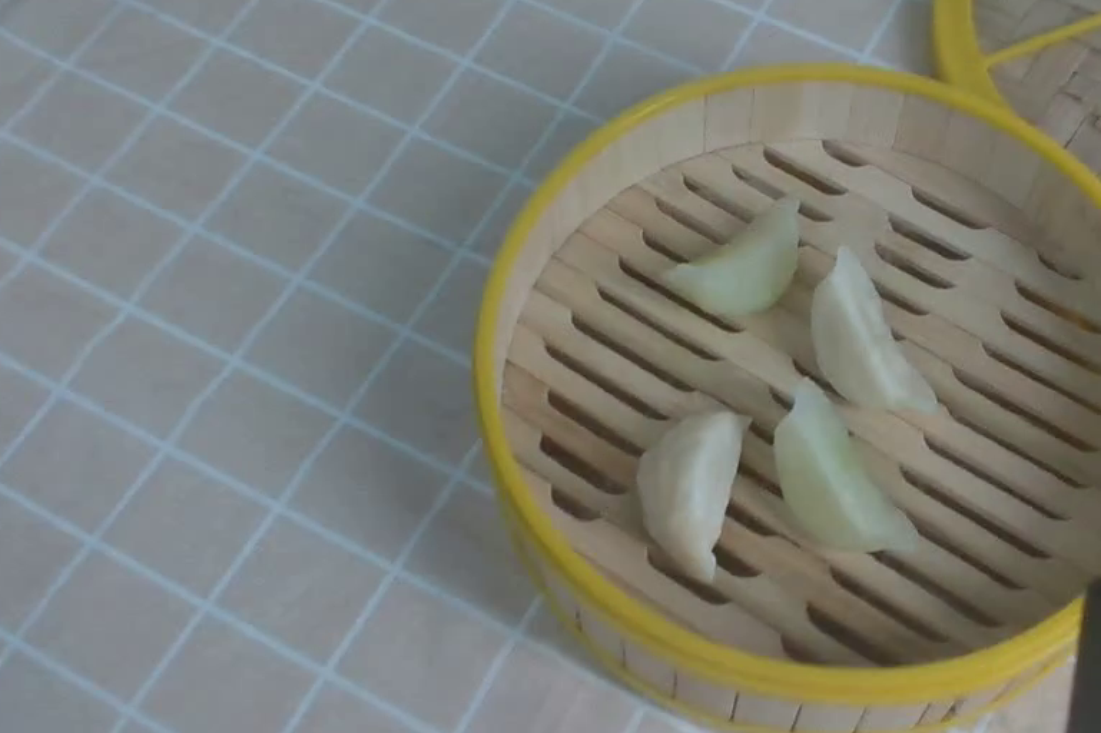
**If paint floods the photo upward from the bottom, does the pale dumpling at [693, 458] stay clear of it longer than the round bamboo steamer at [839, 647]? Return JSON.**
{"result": "yes"}

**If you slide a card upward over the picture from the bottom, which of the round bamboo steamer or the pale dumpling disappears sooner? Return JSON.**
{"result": "the round bamboo steamer"}

